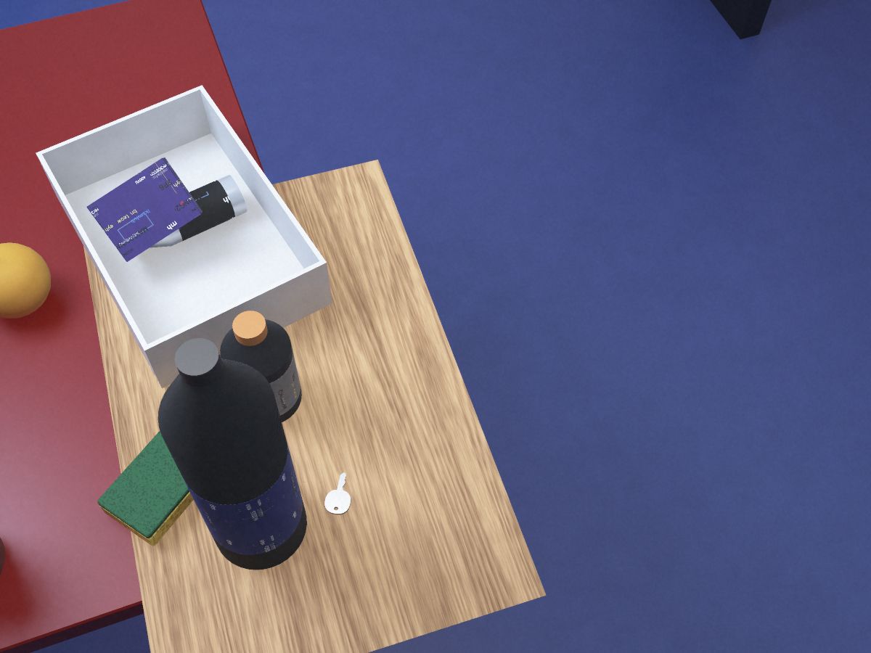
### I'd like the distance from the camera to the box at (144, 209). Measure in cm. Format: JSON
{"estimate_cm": 105}

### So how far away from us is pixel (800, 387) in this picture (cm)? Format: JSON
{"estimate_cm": 201}

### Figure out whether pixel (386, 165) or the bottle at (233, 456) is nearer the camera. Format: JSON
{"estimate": "bottle at (233, 456)"}

